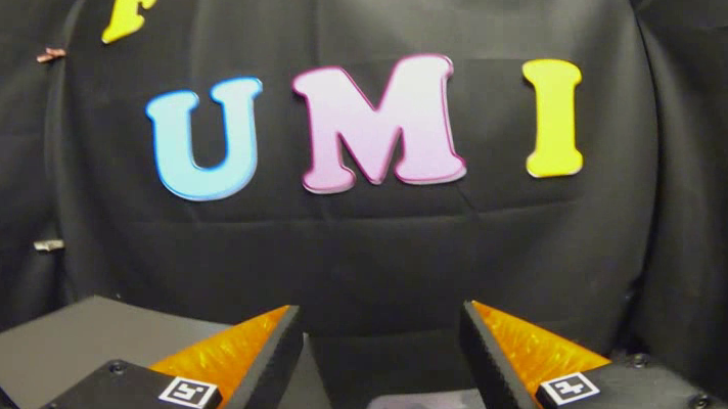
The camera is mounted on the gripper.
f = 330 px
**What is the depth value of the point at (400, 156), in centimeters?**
About 69.7 centimeters.

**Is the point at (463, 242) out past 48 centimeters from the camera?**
Yes.

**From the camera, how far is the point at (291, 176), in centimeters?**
About 73.3 centimeters.

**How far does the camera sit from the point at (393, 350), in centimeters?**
About 77.0 centimeters.

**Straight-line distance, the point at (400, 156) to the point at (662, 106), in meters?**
About 0.742 meters.

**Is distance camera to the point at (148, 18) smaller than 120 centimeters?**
Yes.

